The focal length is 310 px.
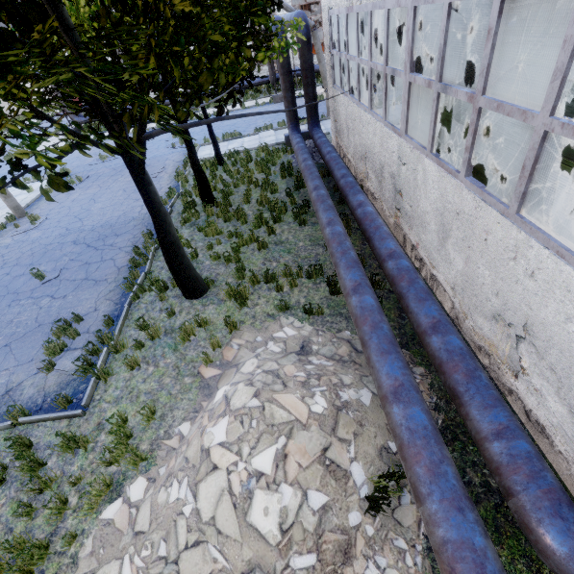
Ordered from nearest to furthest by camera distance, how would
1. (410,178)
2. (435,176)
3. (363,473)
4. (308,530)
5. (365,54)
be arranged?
(308,530) < (363,473) < (435,176) < (410,178) < (365,54)

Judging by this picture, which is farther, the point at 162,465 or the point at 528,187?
the point at 162,465

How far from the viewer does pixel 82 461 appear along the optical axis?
18.4 ft

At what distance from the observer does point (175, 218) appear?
41.3 feet

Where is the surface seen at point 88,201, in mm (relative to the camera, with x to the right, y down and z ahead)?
(-10119, -4370, 15940)

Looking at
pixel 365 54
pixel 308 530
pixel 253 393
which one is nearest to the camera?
pixel 308 530

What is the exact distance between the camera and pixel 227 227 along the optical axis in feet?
36.9

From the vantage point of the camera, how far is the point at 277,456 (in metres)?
4.14

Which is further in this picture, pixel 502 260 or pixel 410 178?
pixel 410 178

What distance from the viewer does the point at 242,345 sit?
22.7ft

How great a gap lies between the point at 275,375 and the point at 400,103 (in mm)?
20634

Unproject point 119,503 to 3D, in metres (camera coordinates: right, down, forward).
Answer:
(-2.67, 3.45, 4.93)

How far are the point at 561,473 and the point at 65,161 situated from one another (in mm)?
30725

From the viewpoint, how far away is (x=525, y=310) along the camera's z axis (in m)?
4.22

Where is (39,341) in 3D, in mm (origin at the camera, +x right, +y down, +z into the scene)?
(-6586, 1463, 8307)

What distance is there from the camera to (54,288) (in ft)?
33.4

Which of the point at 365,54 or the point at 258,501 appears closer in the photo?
the point at 258,501

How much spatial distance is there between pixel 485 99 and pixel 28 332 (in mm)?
11598

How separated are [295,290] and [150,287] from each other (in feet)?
14.2

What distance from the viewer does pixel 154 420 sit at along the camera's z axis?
594 cm

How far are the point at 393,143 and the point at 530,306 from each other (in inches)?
212

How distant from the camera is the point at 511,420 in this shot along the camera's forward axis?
3.64 meters

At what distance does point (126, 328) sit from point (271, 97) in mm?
25208
